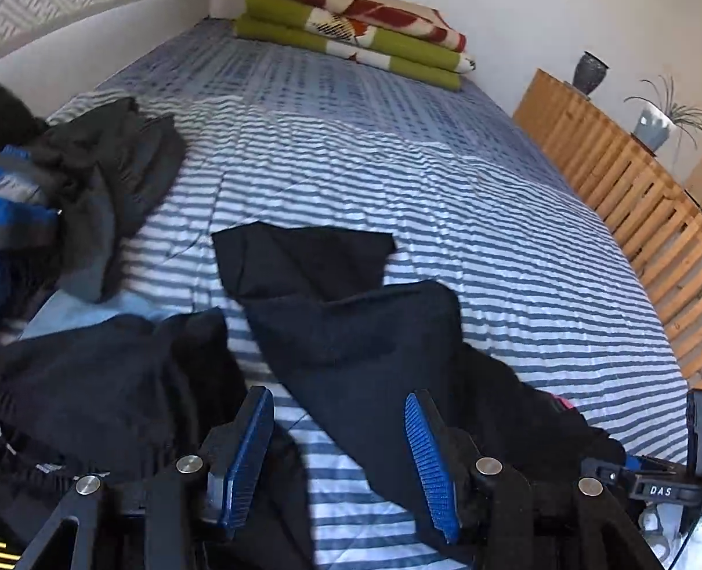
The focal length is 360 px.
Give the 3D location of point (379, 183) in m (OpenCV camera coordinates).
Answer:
(0.046, -0.163, 0.556)

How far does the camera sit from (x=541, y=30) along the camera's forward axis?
1322 millimetres

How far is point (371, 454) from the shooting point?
256 mm

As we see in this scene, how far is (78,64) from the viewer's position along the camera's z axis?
0.46m

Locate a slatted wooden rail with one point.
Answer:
[686, 260]

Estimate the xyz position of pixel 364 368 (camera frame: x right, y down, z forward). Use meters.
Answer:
(0.011, 0.065, 0.271)

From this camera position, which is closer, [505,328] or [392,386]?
[392,386]

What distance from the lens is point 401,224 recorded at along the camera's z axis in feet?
1.64

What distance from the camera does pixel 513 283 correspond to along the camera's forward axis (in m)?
0.50

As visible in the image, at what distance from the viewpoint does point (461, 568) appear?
226 mm

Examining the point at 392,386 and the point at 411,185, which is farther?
the point at 411,185

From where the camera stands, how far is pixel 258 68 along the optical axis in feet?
2.68

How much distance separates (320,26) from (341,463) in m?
1.31

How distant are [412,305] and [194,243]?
252 mm

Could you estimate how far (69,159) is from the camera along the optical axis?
29.9 cm

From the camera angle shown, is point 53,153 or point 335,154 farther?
point 335,154

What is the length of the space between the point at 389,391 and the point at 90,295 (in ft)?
0.90

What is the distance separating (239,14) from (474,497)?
1890 mm
